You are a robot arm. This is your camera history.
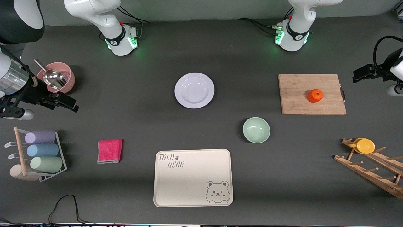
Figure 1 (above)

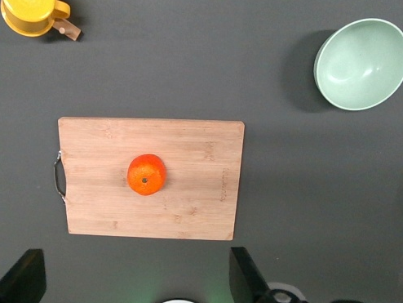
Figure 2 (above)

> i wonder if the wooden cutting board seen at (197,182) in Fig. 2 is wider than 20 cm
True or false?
true
